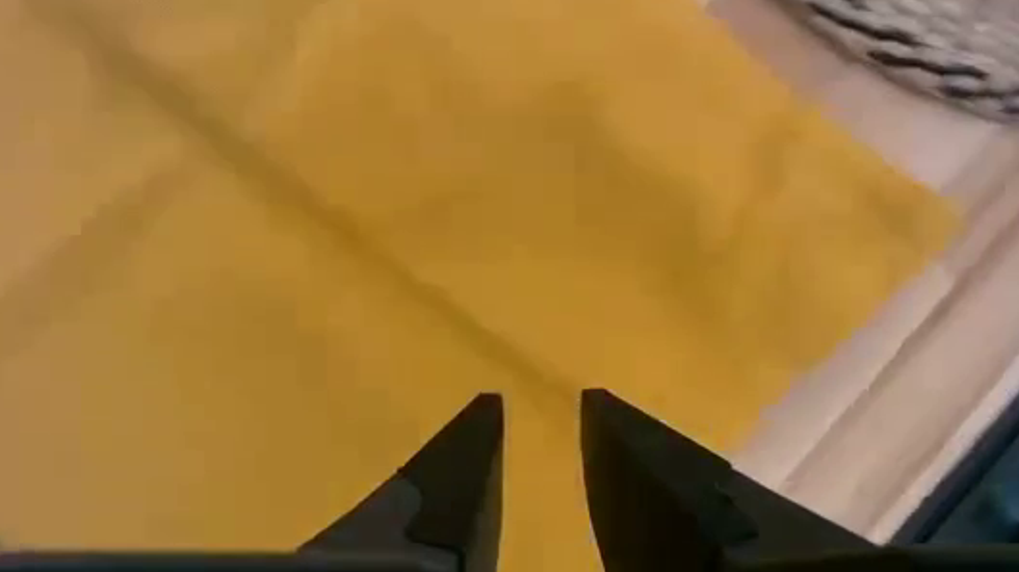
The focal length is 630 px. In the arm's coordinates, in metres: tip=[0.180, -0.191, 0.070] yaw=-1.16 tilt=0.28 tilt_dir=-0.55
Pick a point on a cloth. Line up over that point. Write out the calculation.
Cloth: at (291, 197)
Going straight down, the gripper lands at: (463, 329)
Gap right in the image ~ -0.045 m
Gap up in the image ~ 0.038 m
Image right, in the arm's axes = (cos(yaw), sin(yaw)) = (cos(-1.16), sin(-1.16)) = (0.399, -0.917)
Image up, in the arm's axes = (-sin(yaw), cos(yaw)) = (0.917, 0.399)
Move = gap right * image right + gap up * image up = -0.045 * (0.399, -0.917) + 0.038 * (0.917, 0.399) = (0.017, 0.056) m
Target = tip + move = (0.180, -0.191) + (0.017, 0.056) = (0.197, -0.135) m
Distance to move = sqrt(0.017**2 + 0.056**2) = 0.059 m
Lined up before the move (within 0.02 m)? 0.059 >= 0.02, so no
